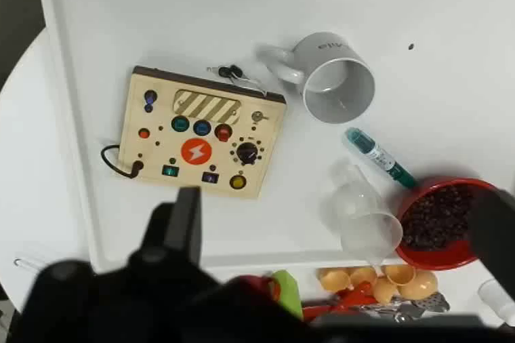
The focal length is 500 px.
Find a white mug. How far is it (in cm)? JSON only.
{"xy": [316, 55], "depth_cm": 56.0}
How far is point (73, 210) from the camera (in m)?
0.715
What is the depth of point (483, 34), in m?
0.618
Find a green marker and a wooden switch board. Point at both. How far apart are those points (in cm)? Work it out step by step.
Green marker: at (381, 158), depth ≈ 67.4 cm
Wooden switch board: at (158, 158), depth ≈ 65.0 cm
Difference in the image plane ≈ 29.7 cm
Depth difference = 67.4 − 65.0 = 2.4 cm
Distance = √(difference in the image plane² + depth difference²) = √(29.7² + 2.4²) = 29.8 cm
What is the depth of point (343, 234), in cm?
70.8
